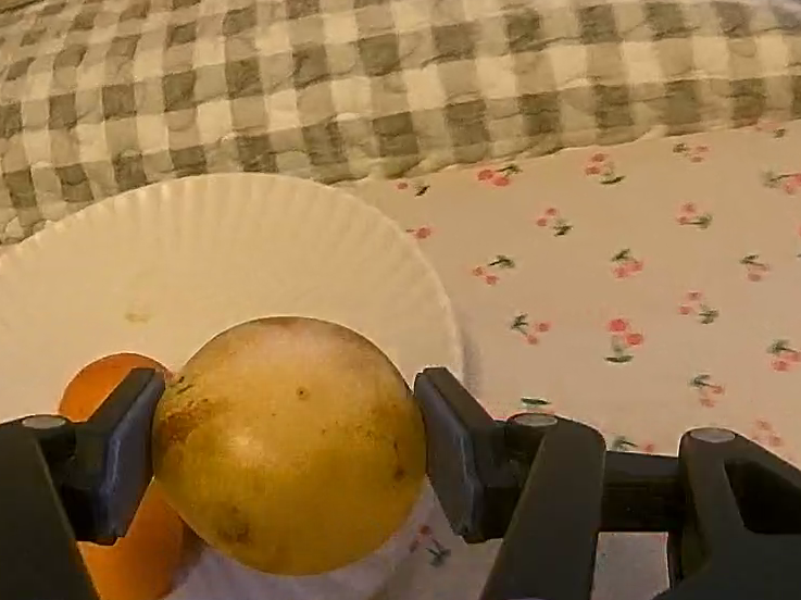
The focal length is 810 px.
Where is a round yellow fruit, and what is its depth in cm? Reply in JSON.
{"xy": [285, 444], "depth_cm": 11.6}
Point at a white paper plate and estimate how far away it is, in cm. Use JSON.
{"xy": [164, 266], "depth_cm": 29.8}
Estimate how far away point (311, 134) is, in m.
0.340
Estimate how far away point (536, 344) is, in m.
0.257
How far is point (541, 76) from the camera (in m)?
0.316
